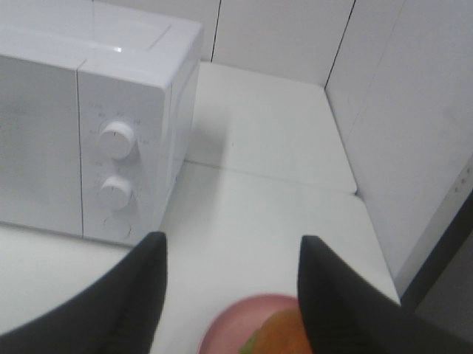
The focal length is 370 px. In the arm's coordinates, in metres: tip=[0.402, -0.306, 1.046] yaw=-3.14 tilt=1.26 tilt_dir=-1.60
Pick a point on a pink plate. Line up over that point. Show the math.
Pink plate: at (232, 328)
Going straight down, the gripper lands: below the picture
Error right in the picture ≈ 0.039 m
Error up in the picture ≈ 0.138 m
Picture right, in the arm's axes = (cos(yaw), sin(yaw)) = (cos(-3.14), sin(-3.14)) = (-1.000, -0.002)
Picture up, in the arm's axes = (-sin(yaw), cos(yaw)) = (0.002, -1.000)
Move = error right × picture right + error up × picture up = 0.039 × (-1.000, -0.002) + 0.138 × (0.002, -1.000) = (-0.039, -0.138) m
Target = tip + move = (0.402, -0.306) + (-0.039, -0.138) = (0.363, -0.444) m
Length of the move = √((-0.039)² + (-0.138)²) = 0.143 m
Lined up before moving (within 0.02 m)? 0.143 ≥ 0.02, so no
